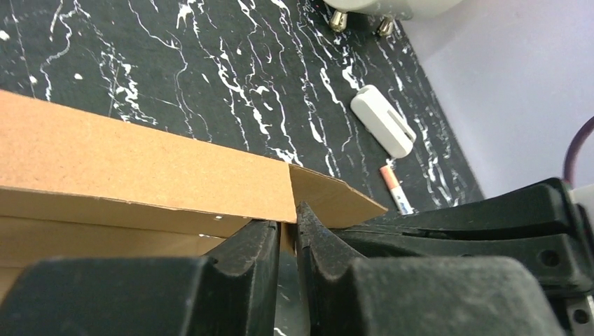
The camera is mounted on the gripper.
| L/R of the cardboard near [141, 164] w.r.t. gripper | left |
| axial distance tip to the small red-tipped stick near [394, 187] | 15 centimeters |
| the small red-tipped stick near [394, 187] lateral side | right |
